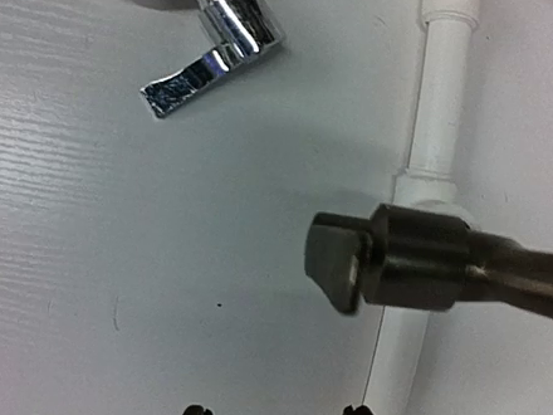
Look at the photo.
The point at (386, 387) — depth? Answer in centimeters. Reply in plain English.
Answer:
About 21.6 centimetres from the camera.
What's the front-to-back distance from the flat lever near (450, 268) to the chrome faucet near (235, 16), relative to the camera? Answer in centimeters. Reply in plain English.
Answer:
About 5.6 centimetres further away.
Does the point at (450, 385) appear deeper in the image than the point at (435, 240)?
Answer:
yes
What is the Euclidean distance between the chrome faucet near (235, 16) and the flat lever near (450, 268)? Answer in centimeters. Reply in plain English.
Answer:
Straight line: 12.8 centimetres.
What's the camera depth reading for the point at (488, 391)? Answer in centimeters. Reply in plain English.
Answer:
Approximately 28.0 centimetres.
